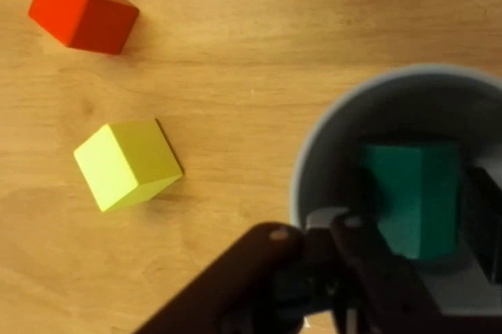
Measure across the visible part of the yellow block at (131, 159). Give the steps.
Physical span ≈ 4.2 cm
Edge pixels: (86, 181), (168, 142)
Apparent span = √((168 - 86)² + (181 - 142)²) = 91 px
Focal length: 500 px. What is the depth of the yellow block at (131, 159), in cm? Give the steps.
Depth = focal length × physical span / apparent span = 500 × 4.2 / 91 = 23.1 cm
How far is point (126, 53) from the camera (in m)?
0.265
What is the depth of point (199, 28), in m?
0.246
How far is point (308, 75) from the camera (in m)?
0.224
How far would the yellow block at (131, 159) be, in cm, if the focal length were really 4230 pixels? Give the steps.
Depth = focal length × physical span / apparent span = 4230 × 4.2 / 91 = 195.2 cm
